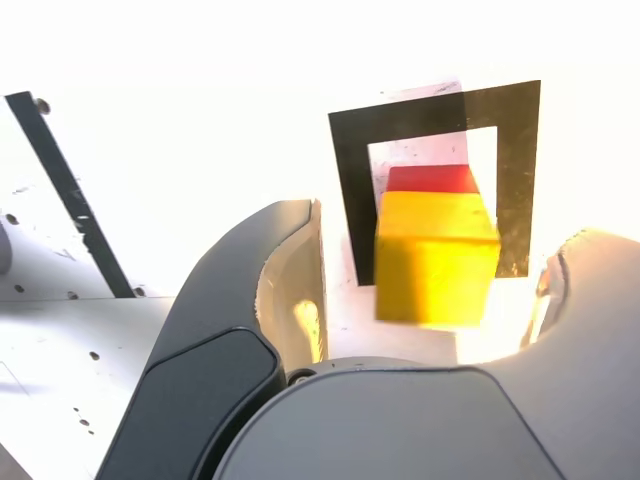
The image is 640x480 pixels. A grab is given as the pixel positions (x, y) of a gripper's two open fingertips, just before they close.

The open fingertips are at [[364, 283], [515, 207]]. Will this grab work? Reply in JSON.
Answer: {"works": true}

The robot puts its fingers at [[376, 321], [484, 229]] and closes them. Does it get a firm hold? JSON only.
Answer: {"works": false, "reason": "finger_hits_object"}

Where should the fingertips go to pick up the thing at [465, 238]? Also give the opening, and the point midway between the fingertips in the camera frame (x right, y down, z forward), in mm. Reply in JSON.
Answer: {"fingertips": [[352, 240], [509, 251]], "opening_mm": 63, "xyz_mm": [46, 2, 162]}

